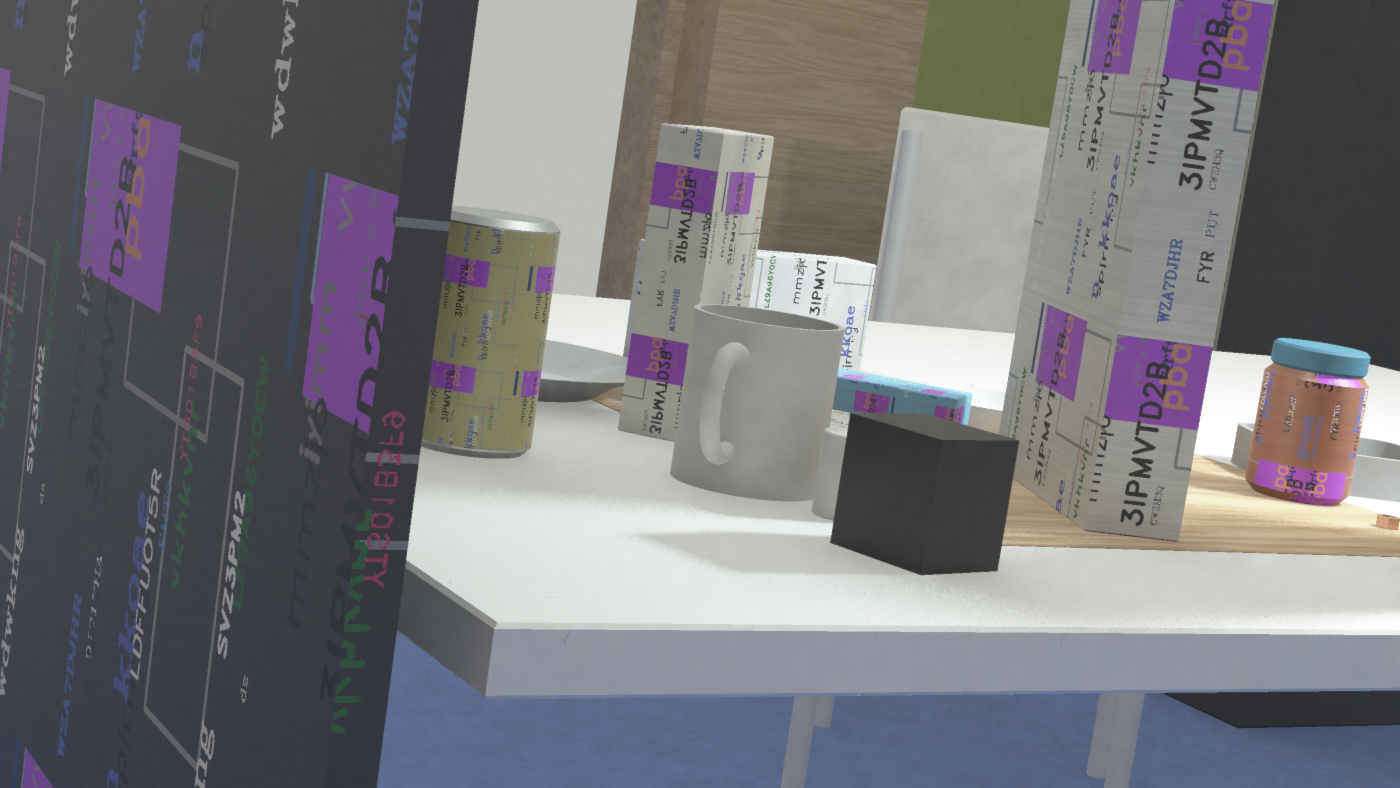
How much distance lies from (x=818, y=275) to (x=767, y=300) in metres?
0.044

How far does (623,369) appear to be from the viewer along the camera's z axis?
147.3cm

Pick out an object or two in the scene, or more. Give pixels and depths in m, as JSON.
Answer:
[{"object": "nut", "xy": [1387, 521], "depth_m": 1.376}, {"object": "box", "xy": [691, 259], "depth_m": 1.300}]

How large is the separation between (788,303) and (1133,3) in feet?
1.205

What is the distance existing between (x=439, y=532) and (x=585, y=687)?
5.68 inches

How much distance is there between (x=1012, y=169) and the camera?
3.058 meters

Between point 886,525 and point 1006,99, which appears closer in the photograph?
point 886,525

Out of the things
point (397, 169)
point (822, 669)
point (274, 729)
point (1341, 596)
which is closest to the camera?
point (397, 169)

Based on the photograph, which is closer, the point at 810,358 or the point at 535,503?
the point at 535,503

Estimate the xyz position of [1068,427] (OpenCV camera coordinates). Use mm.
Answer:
(202, 18, 1268)

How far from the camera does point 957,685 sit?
3.151 ft

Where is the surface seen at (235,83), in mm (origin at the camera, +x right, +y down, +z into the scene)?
(-190, -127, 949)

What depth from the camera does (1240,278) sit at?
3543 millimetres

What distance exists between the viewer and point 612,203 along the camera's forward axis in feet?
11.956

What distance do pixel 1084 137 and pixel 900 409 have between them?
20.3 cm

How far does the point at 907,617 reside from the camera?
0.959 meters

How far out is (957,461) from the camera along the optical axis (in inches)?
41.28

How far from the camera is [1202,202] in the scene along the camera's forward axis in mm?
1200
